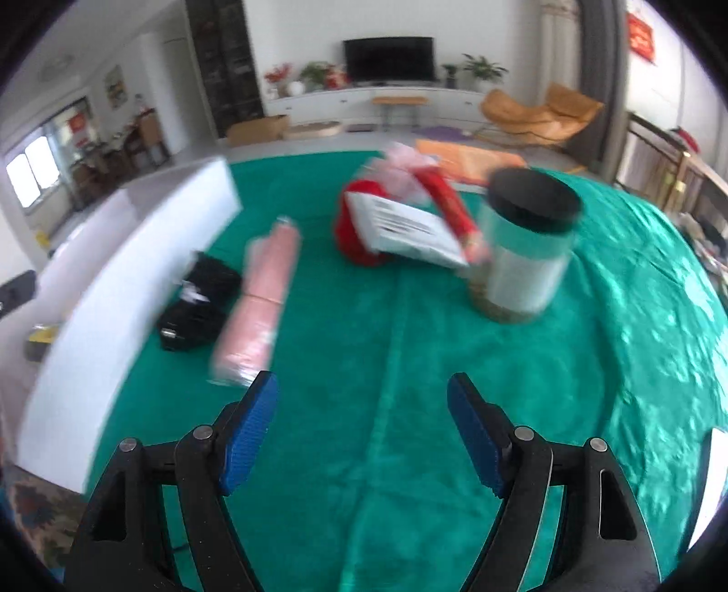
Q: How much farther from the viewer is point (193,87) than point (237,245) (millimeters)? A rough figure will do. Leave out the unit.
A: 2382
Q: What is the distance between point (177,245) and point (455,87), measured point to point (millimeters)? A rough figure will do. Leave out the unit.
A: 2867
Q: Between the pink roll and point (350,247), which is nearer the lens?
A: pink roll
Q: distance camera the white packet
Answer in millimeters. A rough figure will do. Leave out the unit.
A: 236
